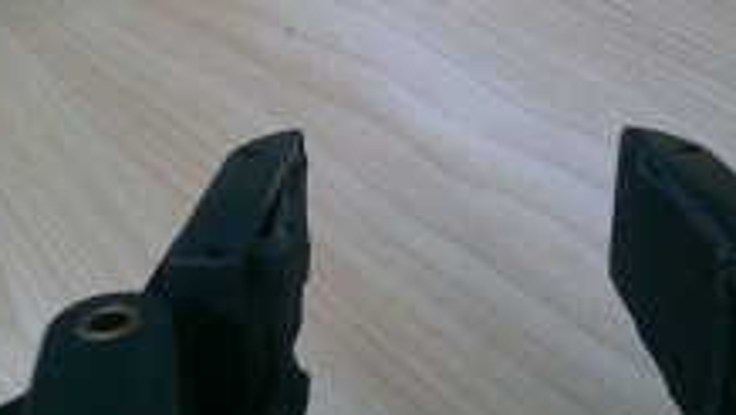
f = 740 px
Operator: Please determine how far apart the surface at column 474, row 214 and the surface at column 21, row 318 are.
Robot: Approx. 123mm
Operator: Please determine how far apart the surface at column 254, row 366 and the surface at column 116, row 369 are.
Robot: Approx. 15mm
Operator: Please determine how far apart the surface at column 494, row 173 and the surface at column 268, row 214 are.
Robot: Approx. 119mm
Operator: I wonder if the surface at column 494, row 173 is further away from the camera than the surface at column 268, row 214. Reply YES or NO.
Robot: YES
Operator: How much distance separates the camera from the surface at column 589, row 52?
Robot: Approx. 201mm
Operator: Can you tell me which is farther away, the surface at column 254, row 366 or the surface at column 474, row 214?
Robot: The surface at column 474, row 214
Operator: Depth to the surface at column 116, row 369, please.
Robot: Approx. 64mm
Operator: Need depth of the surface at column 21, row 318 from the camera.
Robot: Approx. 202mm
